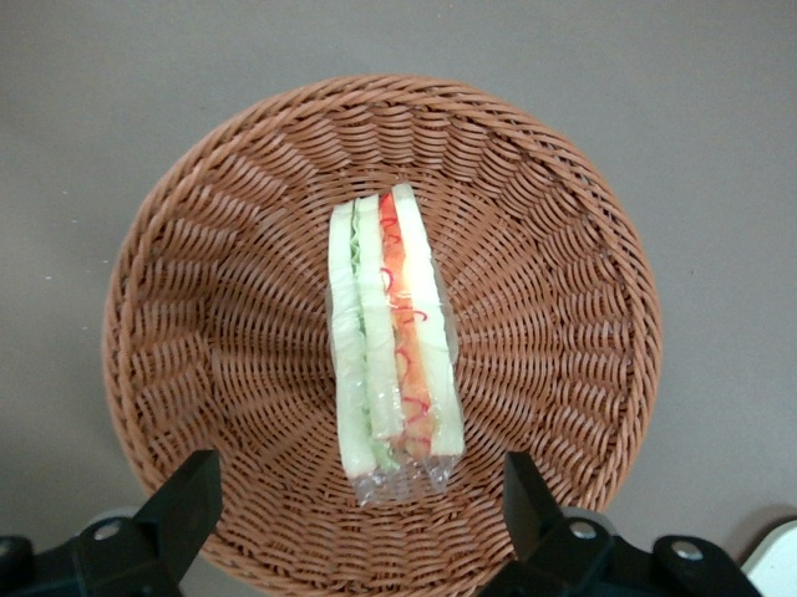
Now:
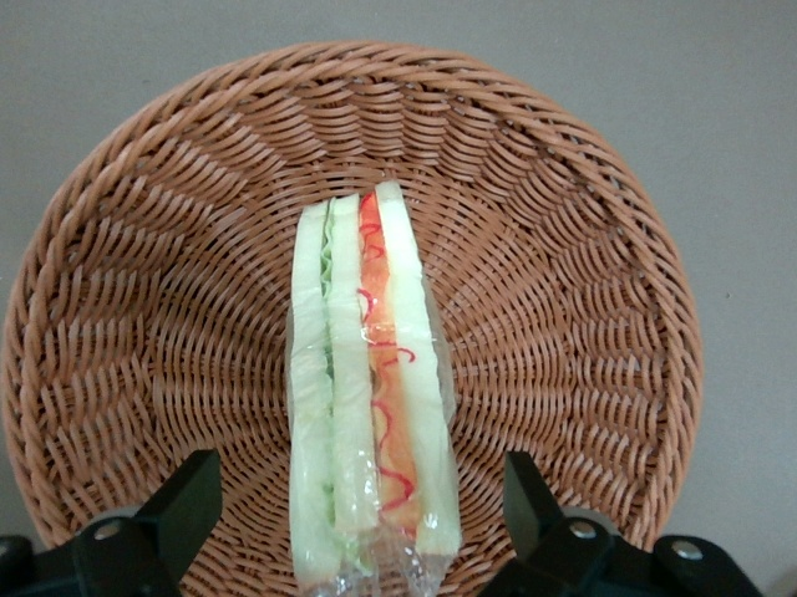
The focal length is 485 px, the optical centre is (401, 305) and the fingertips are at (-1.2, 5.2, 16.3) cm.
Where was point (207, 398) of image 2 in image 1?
[257, 366]
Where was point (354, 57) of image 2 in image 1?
[373, 87]
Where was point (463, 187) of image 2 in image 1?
[463, 186]
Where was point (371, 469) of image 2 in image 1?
[397, 393]
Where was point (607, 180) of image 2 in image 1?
[577, 178]
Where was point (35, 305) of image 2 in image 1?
[129, 287]
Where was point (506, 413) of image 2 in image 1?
[504, 373]
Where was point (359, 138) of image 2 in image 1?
[377, 149]
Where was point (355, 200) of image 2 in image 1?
[375, 199]
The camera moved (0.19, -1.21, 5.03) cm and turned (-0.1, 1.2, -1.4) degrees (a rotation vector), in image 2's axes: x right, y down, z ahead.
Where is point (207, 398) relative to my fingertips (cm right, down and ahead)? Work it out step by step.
Match in image 1: (257, 366)
Lens distortion: small
Corrected for the turn = (257, 366) rotated by (0.1, -1.2, 1.4) degrees = (244, 362)
Parallax in x = 244 - 207 = 37 px
Pixels from centre = 244 - 401 = -157 px
Depth = (focal length * move right - pixels from centre * move ahead) / parallax = (485 * 0.19 - (-157) * 5.03) / 37 = (92.15 - (-789.71)) / 37 = 881.86 / 37 = 23.8 cm
Right of the camera = (x - centre x) * depth / focal length = (207 - 401) * 23.8 / 485 = -9.5 cm
Down from the camera = (y - centre y) * depth / focal length = (398 - 305) * 23.8 / 485 = 4.6 cm
From the fingertips = (right, down, depth) - fingertips = (-9.5, 4.6, 23.8) - (-1.2, 5.2, 16.3) = (-8.3, -0.6, 7.5) cm
Between the fingers? no
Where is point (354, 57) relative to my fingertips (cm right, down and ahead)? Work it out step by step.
Match in image 1: (373, 87)
Lens distortion: small
Corrected for the turn = (373, 87) rotated by (0.1, -1.2, 1.4) degrees = (368, 85)
Parallax in y = 85 - 57 = 28 px
Pixels from centre = 85 - 305 = -220 px
Depth = (focal length * move down - pixels from centre * move ahead) / parallax = (485 * (-1.21) - (-220) * 5.03) / 28 = (-586.85 - (-1106.6)) / 28 = 519.75 / 28 = 18.6 cm
Right of the camera = (x - centre x) * depth / focal length = (354 - 401) * 18.6 / 485 = -1.8 cm
Down from the camera = (y - centre y) * depth / focal length = (57 - 305) * 18.6 / 485 = -9.5 cm
From the fingertips = (right, down, depth) - fingertips = (-1.8, -9.5, 18.6) - (-1.2, 5.2, 16.3) = (-0.6, -14.7, 2.3) cm
Between the fingers? no
